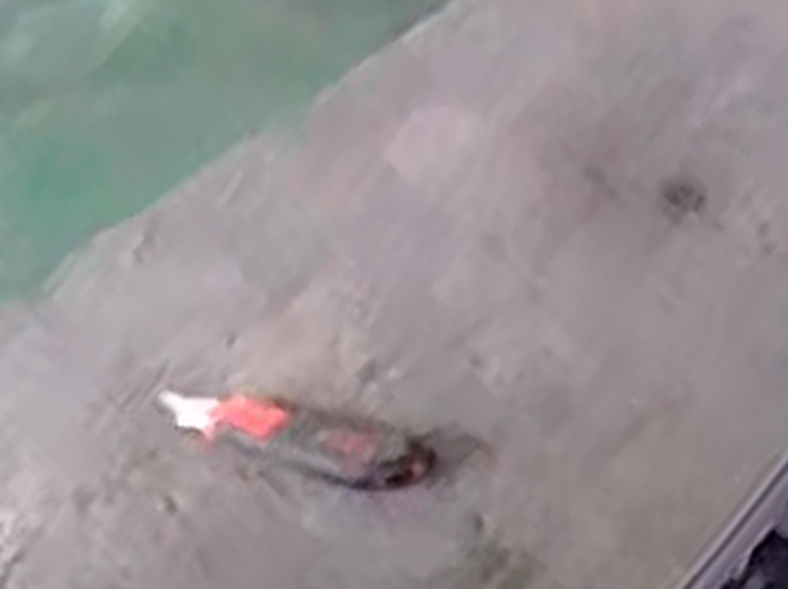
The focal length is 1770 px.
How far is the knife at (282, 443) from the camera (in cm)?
99.7
